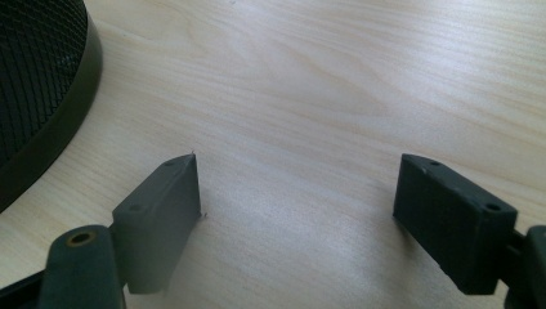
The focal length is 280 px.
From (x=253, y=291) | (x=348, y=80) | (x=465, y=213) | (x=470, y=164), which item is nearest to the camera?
(x=465, y=213)

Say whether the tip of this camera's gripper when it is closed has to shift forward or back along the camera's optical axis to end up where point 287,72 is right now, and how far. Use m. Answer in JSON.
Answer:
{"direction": "forward", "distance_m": 0.031}

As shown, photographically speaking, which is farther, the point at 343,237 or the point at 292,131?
the point at 292,131

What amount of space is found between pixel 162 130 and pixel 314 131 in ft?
0.225

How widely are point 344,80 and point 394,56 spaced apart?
3.4 centimetres

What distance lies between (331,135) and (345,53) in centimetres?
5.4

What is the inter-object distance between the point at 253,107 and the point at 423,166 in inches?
3.09

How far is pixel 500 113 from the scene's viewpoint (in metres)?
0.130

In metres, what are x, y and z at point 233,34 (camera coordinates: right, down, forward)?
(-0.022, -0.068, 0.157)

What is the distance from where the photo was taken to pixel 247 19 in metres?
0.163

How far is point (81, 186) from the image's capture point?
0.114 m

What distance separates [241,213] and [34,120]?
3.49 inches

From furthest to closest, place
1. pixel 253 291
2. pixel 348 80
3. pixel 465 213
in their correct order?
pixel 348 80
pixel 253 291
pixel 465 213

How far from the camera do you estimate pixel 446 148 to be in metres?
0.122

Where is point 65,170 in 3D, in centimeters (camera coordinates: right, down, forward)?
(-8.8, 0.7, 11.7)

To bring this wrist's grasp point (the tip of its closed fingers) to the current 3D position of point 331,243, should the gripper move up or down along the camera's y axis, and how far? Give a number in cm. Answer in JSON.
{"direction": "down", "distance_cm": 2.6}

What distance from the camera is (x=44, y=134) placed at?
11.3cm

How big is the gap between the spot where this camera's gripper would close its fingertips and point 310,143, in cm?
1.7

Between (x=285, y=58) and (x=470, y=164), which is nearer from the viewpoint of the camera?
(x=470, y=164)

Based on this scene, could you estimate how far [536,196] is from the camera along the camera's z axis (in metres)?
0.111

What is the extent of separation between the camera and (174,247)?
7.4 centimetres

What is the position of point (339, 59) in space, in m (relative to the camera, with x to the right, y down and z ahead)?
(0.035, -0.050, 0.148)

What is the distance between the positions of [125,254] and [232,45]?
123mm

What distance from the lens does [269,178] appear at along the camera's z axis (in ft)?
0.378

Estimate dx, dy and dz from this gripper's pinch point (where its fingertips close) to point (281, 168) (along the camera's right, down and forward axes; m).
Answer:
(-0.005, -0.001, 0.005)

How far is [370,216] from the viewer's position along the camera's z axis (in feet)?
0.352

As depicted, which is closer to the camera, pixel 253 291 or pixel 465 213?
pixel 465 213
